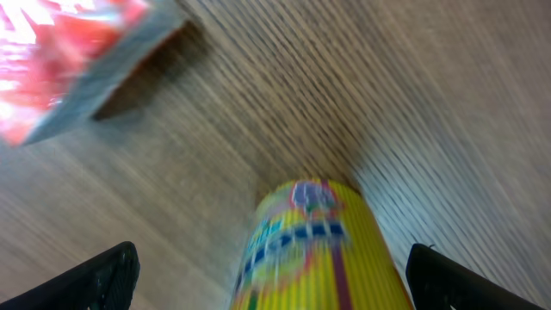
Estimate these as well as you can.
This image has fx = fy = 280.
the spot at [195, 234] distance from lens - 14.4 centimetres.
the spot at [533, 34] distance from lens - 9.8 centimetres.
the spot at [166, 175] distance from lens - 13.2 centimetres.
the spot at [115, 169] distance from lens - 13.3 centimetres.
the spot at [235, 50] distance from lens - 10.8 centimetres.
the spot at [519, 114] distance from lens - 10.9 centimetres.
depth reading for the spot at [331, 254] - 8.2 centimetres.
